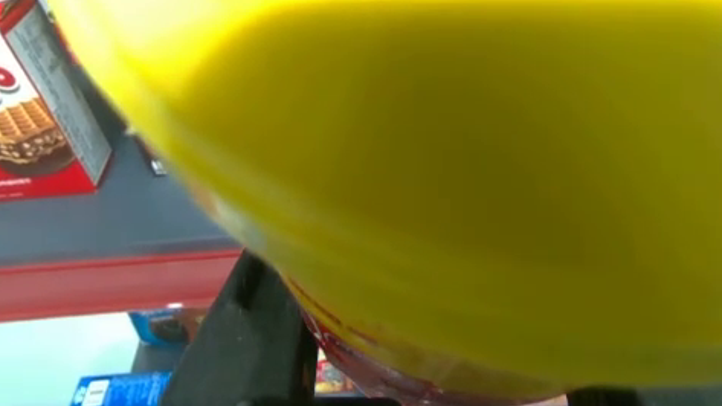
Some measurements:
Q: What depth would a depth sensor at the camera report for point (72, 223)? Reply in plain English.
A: The range from the camera to point (72, 223) is 14.7 inches.
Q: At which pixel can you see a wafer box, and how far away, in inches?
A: (0, 104), 13.3 inches
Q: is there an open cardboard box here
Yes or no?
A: No
